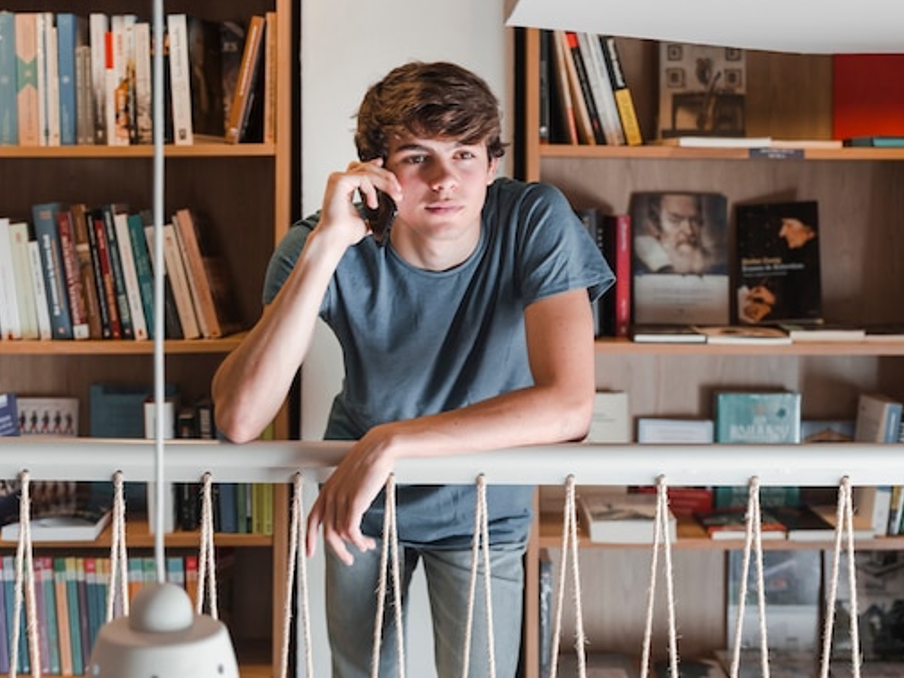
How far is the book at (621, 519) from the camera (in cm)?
264.6
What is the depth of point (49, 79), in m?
2.586
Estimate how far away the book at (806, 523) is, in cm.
268.0
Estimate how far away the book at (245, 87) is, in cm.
257.0
